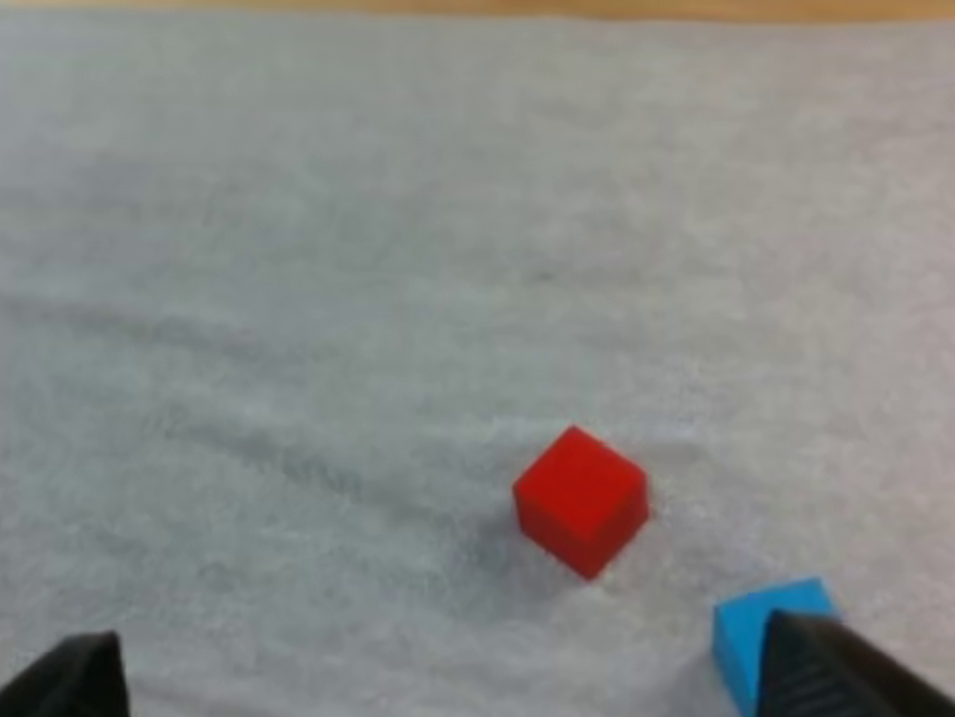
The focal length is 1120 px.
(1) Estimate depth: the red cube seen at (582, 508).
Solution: It's 43.5 cm away.
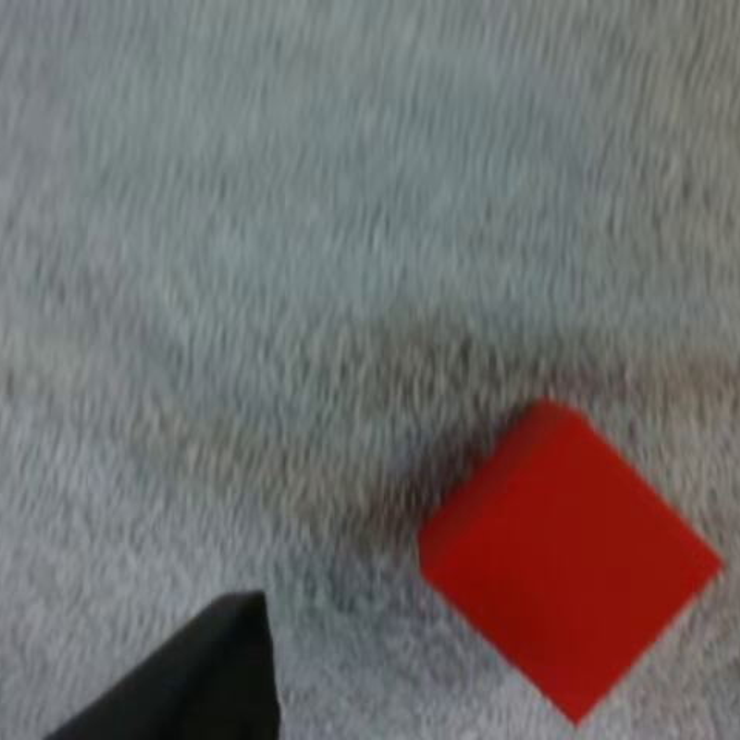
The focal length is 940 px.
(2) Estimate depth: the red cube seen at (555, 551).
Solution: It's 16.3 cm away.
